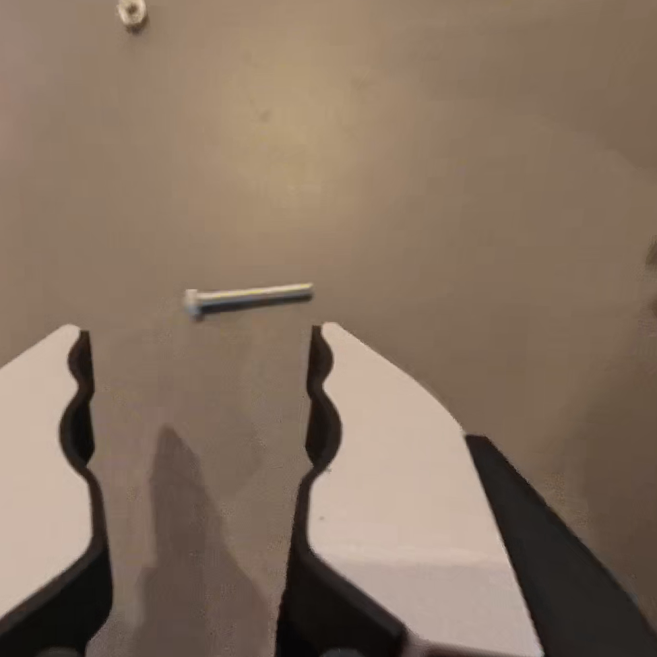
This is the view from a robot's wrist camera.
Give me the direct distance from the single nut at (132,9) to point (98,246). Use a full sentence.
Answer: The distance of the single nut at (132,9) from point (98,246) is about 0.092 m.
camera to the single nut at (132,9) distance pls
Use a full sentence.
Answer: The distance from the camera to the single nut at (132,9) is 0.207 m.
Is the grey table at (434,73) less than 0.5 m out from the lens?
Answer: Yes
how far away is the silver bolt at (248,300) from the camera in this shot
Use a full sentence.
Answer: The distance between the lens and the silver bolt at (248,300) is 0.197 m.
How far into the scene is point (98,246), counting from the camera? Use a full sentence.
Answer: The scene depth at point (98,246) is 0.200 m.
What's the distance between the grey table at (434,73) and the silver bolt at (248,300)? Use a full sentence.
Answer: The grey table at (434,73) and the silver bolt at (248,300) are 0.099 m apart.
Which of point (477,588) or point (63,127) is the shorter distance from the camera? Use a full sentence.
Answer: Point (477,588) and point (63,127) differ in depth, and the closer of them is point (477,588).
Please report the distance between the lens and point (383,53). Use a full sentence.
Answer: Along the camera's viewing axis, point (383,53) is 0.206 m out.
